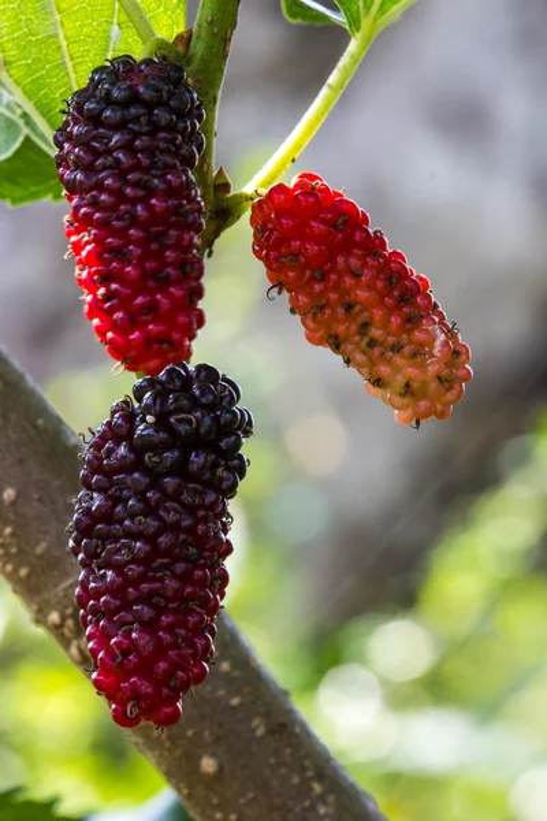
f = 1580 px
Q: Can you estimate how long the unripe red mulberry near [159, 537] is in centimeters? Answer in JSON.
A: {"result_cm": 2.9}
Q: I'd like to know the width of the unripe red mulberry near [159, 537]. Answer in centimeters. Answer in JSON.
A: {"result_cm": 1.3}
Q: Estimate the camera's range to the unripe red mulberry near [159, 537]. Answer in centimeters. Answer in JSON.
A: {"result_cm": 12.5}
